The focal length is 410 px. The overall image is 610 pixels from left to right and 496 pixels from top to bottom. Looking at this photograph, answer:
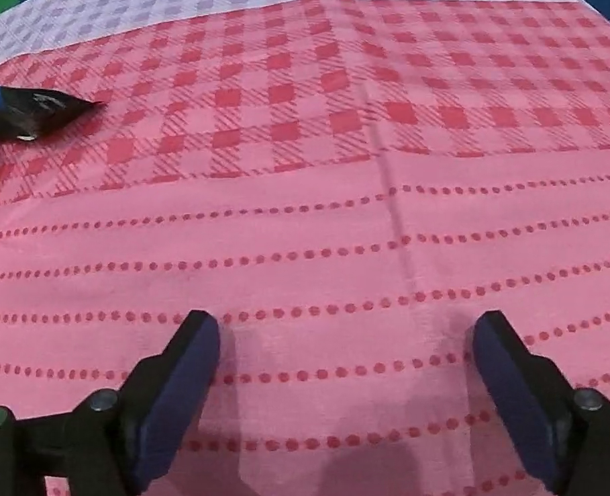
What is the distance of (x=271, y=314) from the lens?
0.406 ft

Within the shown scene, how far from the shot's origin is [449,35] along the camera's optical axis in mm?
206

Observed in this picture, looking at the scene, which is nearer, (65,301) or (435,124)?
(65,301)

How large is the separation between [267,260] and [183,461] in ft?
0.224

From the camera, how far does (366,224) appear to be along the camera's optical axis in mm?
138

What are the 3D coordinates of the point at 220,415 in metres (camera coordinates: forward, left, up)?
(0.109, 0.024, -0.047)

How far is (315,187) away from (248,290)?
0.148 feet

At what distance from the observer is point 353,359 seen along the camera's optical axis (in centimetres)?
11.4

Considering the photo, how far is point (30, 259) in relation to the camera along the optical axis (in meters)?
0.142

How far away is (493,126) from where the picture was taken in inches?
6.30

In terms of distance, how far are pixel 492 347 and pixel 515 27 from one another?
0.717 ft

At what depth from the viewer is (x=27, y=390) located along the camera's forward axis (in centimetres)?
11.3

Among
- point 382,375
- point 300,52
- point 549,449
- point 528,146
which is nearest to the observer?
point 549,449

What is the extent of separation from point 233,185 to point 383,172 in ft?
0.183

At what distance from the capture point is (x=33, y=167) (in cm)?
16.9

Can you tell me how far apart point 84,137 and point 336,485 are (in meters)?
0.180

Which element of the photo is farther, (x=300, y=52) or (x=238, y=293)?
(x=300, y=52)

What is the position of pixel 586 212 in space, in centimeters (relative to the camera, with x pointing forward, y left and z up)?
(13.2, -10.7, 1.1)

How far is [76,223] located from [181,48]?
126mm

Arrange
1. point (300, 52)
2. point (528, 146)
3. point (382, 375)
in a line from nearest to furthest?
1. point (382, 375)
2. point (528, 146)
3. point (300, 52)

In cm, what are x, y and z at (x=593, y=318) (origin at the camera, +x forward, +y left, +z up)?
(11.1, -9.3, -2.6)

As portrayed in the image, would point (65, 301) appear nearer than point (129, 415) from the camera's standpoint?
No

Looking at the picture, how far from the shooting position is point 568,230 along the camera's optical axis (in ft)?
0.423
